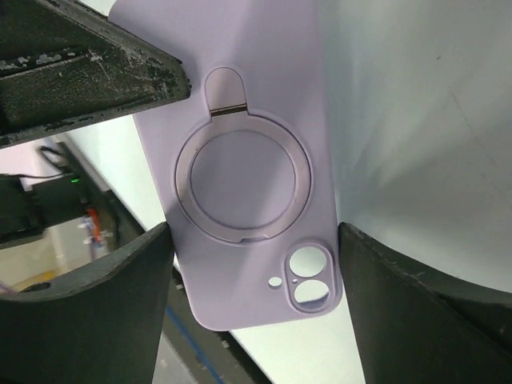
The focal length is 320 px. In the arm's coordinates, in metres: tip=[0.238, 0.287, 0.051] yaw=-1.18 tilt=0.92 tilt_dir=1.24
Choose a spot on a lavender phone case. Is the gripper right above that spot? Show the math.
Lavender phone case: pixel (240, 112)
Spot straight below the gripper: (256, 223)
Offset right in the picture: about 0.007 m, after correcting for the viewing angle (in raw pixels, the point is left of the landing spot)
Offset up in the picture: about 0.053 m
Picture right, in the arm's axes = (cos(yaw), sin(yaw)) = (cos(-1.18), sin(-1.18)) = (0.381, -0.925)
Picture up, in the arm's axes = (-sin(yaw), cos(yaw)) = (0.925, 0.381)
Move = offset right * picture right + offset up * picture up = 0.007 * (0.381, -0.925) + 0.053 * (0.925, 0.381) = (0.052, 0.014) m
Goal = tip + move = (0.238, 0.287) + (0.052, 0.014) = (0.290, 0.301) m
Length of the move = sqrt(0.052^2 + 0.014^2) = 0.054 m
Lined up (within 0.02 m)? 0.054 >= 0.02, so no
